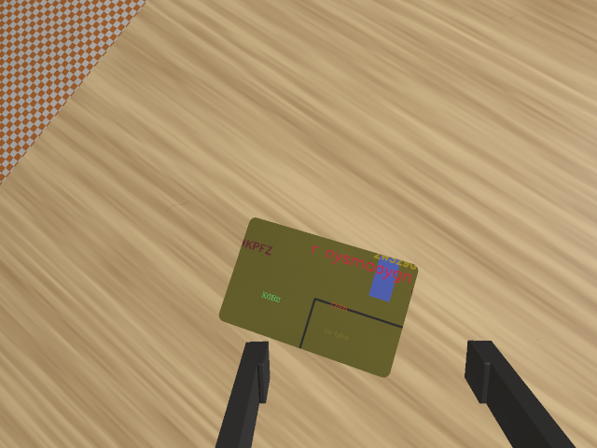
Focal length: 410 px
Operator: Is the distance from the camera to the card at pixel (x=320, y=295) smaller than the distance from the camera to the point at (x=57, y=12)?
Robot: yep
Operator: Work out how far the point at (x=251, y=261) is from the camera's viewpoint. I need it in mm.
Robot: About 207 millimetres.
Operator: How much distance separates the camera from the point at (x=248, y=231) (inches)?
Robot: Its depth is about 8.2 inches.
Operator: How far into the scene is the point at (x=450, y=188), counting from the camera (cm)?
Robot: 19.9 centimetres.
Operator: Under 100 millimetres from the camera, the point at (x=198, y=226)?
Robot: nope
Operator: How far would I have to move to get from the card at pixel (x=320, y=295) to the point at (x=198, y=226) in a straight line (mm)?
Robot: About 73 millimetres, straight-line.
